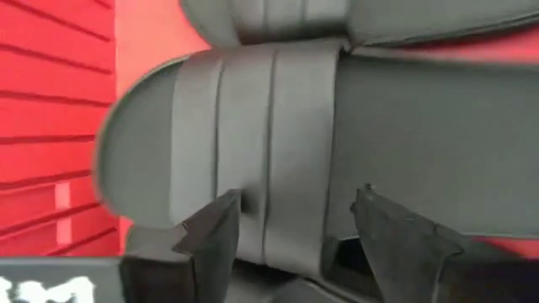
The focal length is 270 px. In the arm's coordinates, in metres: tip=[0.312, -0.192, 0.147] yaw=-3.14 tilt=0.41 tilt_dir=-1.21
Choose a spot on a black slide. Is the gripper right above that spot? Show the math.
Black slide: at (295, 121)
Where the gripper would land: (298, 196)
Gap right in the picture ≈ -0.001 m
Gap up in the picture ≈ 0.032 m
Picture right, in the arm's axes = (cos(yaw), sin(yaw)) = (cos(-3.14), sin(-3.14)) = (-1.000, -0.002)
Picture up, in the arm's axes = (-sin(yaw), cos(yaw)) = (0.002, -1.000)
Move = gap right * picture right + gap up * picture up = -0.001 * (-1.000, -0.002) + 0.032 * (0.002, -1.000) = (0.001, -0.032) m
Target = tip + move = (0.312, -0.192) + (0.001, -0.032) = (0.313, -0.224) m
Length of the move = sqrt(0.001^2 + (-0.032)^2) = 0.032 m
Lined up (within 0.02 m)? 0.032 >= 0.02, so no
